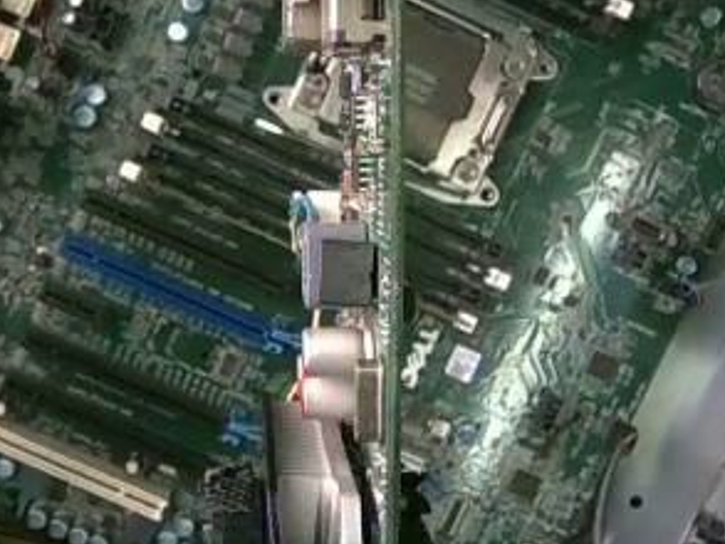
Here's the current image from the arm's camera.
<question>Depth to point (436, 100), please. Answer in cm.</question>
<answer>38.9 centimetres.</answer>
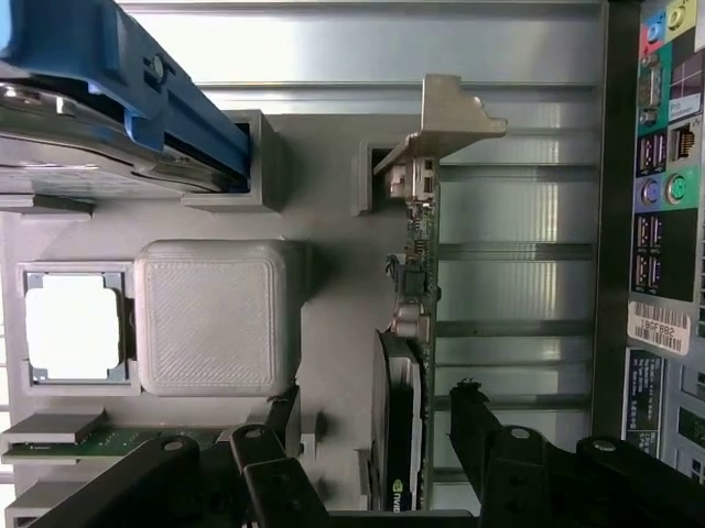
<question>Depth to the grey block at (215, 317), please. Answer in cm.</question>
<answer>7.6 centimetres.</answer>
